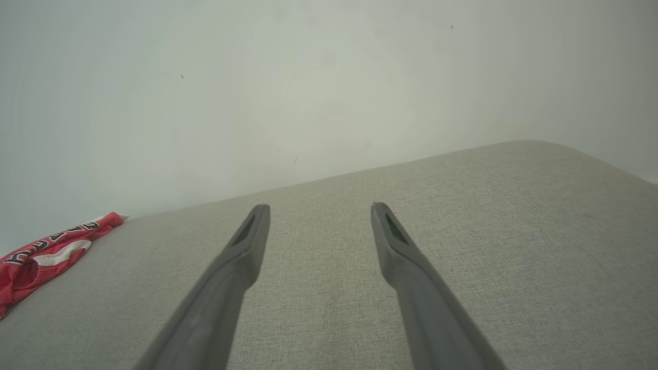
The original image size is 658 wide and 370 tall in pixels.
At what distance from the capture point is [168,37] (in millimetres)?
513

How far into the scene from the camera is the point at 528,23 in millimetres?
471

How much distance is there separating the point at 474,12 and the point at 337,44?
0.272m

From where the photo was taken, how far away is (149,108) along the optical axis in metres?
0.586

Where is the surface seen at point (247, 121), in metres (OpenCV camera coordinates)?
(-0.199, -0.201, 0.593)

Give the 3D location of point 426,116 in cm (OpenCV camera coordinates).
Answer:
(22.1, -20.4, 57.0)

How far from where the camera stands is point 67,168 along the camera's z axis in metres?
0.671

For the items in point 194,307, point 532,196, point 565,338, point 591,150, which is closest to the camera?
point 194,307

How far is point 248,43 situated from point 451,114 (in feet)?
1.548

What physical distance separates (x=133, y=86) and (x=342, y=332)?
0.705 m

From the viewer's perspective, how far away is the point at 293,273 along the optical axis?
0.273 meters

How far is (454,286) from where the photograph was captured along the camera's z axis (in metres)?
0.217

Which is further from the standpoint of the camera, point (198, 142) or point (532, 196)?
point (198, 142)

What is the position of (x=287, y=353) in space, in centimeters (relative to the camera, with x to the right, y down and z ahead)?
(-3.6, 12.3, 20.5)

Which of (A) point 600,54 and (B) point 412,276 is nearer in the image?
(B) point 412,276

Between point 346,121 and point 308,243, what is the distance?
1.228ft

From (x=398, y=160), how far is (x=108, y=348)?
608 millimetres

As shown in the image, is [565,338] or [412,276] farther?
[565,338]

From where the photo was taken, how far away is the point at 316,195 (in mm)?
422

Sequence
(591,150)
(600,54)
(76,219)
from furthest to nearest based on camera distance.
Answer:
(76,219) → (591,150) → (600,54)

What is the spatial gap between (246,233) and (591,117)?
2.629 ft

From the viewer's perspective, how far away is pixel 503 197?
0.996 feet

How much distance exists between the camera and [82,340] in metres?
0.263
